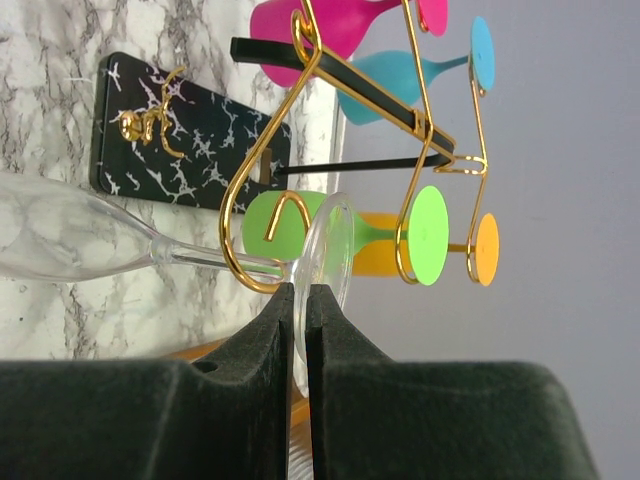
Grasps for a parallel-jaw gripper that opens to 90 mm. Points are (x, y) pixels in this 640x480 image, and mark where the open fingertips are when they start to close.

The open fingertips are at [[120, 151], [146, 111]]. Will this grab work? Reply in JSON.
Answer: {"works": true}

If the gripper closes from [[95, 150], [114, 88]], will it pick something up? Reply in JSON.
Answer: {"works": false, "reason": "misses"}

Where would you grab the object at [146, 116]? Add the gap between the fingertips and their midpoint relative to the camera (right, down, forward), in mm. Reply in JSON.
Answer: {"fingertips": [[133, 95], [138, 167]], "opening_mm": 70, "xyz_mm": [-182, -108, 383]}

